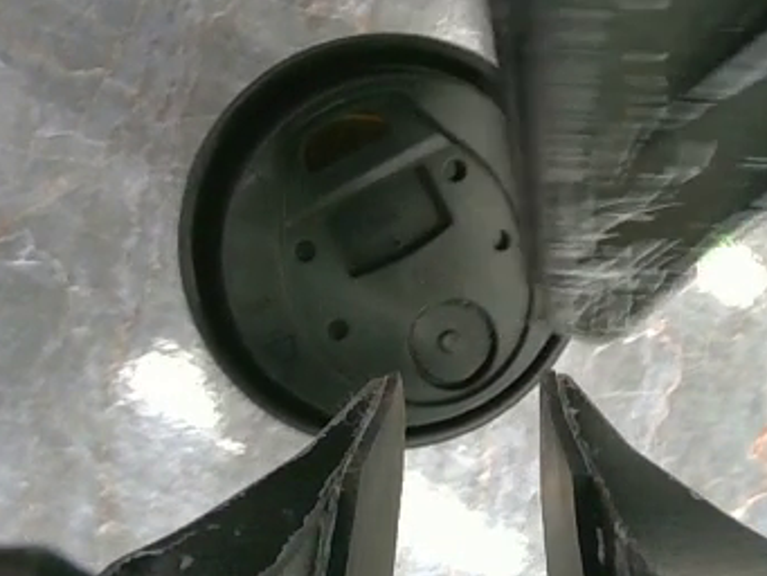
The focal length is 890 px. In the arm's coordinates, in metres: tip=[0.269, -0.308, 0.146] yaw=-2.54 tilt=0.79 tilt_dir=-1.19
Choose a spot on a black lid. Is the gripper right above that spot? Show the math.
Black lid: pixel (354, 255)
Going straight down, the gripper lands at: (435, 358)
Offset right in the image ≈ -0.016 m
Offset up in the image ≈ 0.022 m
Image right, in the arm's axes = (cos(yaw), sin(yaw)) = (cos(-2.54), sin(-2.54)) = (-0.824, -0.566)
Image up, in the arm's axes = (-sin(yaw), cos(yaw)) = (0.566, -0.824)
Move = offset right · image right + offset up · image up = -0.016 · (-0.824, -0.566) + 0.022 · (0.566, -0.824) = (0.026, -0.009) m
Target = tip + move = (0.269, -0.308) + (0.026, -0.009) = (0.295, -0.317) m
Distance to move = √(0.026² + (-0.009)²) = 0.028 m
Lined up (within 0.02 m)? 0.028 ≥ 0.02, so no
